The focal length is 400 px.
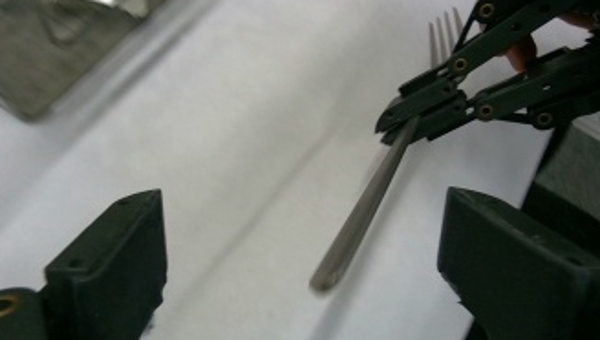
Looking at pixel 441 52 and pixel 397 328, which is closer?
pixel 397 328

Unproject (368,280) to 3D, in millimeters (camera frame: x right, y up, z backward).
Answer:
(35, -58, -208)

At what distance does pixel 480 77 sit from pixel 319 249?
0.17 meters

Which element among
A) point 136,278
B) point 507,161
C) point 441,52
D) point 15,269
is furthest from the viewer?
point 441,52

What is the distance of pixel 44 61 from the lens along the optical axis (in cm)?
18.6

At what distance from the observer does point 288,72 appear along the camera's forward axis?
25.2cm

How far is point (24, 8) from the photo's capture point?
15.9cm

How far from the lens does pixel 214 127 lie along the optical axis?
0.23 metres

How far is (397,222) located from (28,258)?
0.19 meters

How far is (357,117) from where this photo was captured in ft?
0.81

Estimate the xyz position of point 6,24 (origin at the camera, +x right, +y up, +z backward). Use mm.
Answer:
(-121, 60, -156)

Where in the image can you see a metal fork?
[379, 185]

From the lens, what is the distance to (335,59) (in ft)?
0.86

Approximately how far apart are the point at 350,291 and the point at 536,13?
5.75 inches

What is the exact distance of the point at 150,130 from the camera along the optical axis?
217mm

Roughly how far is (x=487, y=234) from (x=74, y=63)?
0.693 ft

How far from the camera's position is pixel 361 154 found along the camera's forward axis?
238 millimetres

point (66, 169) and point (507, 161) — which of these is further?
point (507, 161)
